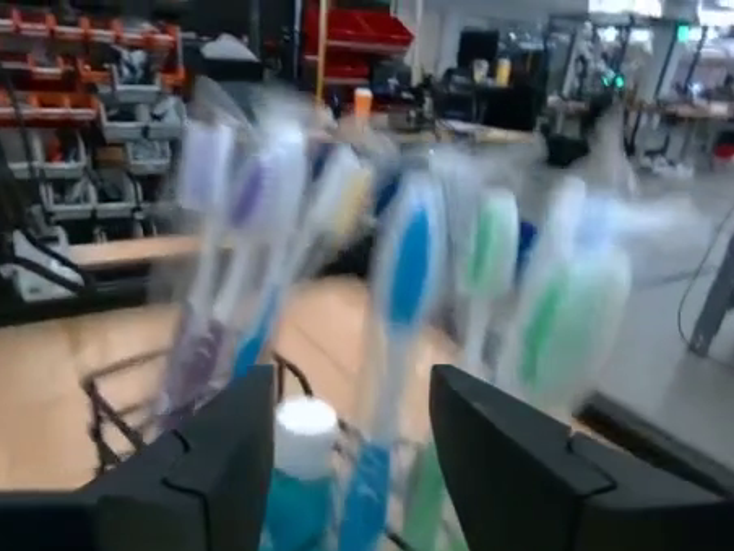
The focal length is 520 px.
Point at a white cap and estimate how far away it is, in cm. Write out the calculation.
Location: (304, 420)
Endpoints: (306, 397), (306, 478)
Size in the image = 478 − 397 = 81 px
Real size ≈ 2.8 cm
Depth = focal length × real size ÷ size in the image = 520 × 2.8 ÷ 81 = 18.0 cm
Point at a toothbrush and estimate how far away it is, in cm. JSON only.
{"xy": [408, 257], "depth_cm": 10.2}
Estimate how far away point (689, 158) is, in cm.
537.6
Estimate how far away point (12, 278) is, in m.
0.440
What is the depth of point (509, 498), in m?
0.073
